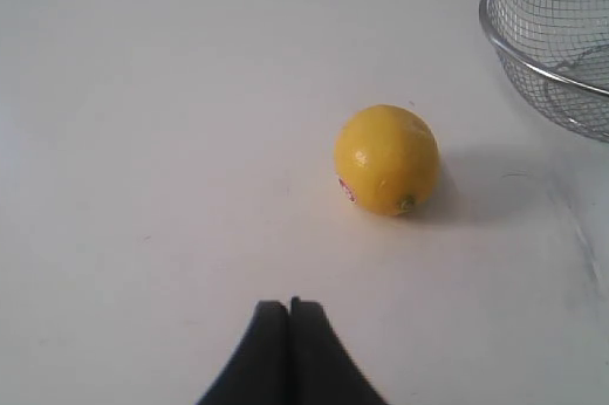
> The basket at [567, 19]: how do the jaws need to move on all three axes to get there, in inches?
Go 8.4 in to the right, 1.5 in up and 14.0 in forward.
> How much do the fingers need to go left or right to get in line with the lemon, in inches?
Something like 2.0 in to the right.
> Project the fingertip-to-lemon vector onto the approach axis: how long is it, in inches?
About 6.8 in, forward only.
